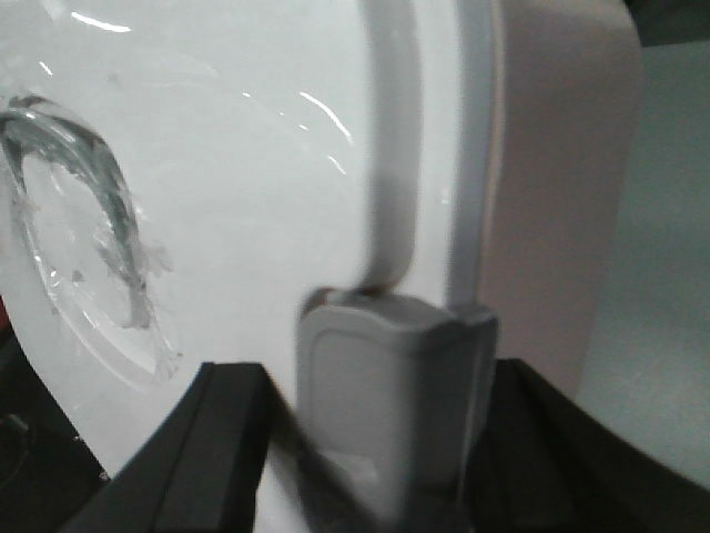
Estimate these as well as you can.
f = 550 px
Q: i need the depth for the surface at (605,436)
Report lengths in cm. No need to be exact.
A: 8 centimetres
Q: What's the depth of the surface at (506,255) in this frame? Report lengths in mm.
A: 95 millimetres
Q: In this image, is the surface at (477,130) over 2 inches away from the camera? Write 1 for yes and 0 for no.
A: 1
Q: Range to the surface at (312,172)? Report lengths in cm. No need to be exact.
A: 9 centimetres
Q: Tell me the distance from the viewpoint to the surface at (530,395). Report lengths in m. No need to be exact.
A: 0.09 metres
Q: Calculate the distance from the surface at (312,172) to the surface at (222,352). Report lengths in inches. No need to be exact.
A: 2 inches
